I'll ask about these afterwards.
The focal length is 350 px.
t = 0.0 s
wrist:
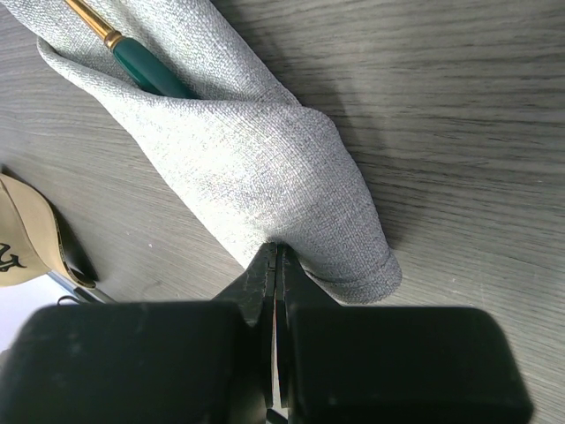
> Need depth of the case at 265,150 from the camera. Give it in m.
The case at 265,150 sits about 0.113 m away.
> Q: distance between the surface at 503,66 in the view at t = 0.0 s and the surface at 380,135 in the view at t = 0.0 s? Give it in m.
Around 0.038 m, point to point.
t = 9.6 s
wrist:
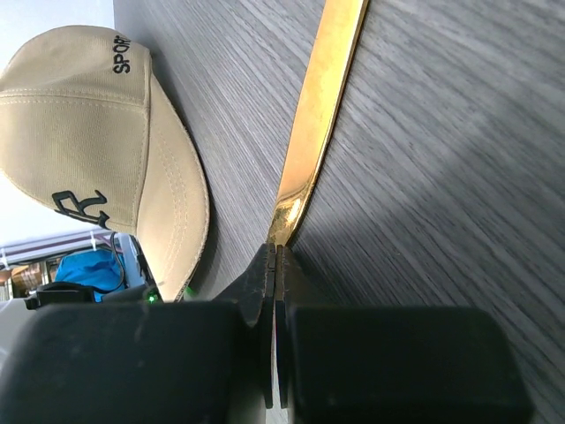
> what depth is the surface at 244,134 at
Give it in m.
Its depth is about 0.165 m.
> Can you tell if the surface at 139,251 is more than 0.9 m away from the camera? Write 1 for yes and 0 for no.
0
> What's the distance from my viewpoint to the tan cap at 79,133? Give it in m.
Somewhere near 0.236 m.
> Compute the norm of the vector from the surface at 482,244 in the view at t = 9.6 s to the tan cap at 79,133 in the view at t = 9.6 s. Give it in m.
I get 0.251 m.
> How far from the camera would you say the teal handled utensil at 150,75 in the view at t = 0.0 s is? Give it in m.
0.128 m or so.
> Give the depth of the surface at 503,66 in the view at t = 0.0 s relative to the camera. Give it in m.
The surface at 503,66 in the view at t = 0.0 s sits about 0.084 m away.
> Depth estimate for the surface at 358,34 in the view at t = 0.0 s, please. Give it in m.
Maybe 0.101 m.
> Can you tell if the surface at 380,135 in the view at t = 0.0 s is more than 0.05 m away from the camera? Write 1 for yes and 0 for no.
1
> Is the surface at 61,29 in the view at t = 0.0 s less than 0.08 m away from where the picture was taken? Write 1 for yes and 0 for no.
0
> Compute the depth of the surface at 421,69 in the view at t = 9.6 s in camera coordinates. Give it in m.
Roughly 0.082 m.
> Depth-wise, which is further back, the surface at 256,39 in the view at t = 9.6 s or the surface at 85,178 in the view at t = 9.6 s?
My answer is the surface at 85,178 in the view at t = 9.6 s.
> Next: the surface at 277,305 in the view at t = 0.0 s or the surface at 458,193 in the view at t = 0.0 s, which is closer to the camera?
the surface at 277,305 in the view at t = 0.0 s
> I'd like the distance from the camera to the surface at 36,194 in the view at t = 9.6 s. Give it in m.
Approximately 0.254 m.
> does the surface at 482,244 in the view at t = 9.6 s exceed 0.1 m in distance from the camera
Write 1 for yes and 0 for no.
0
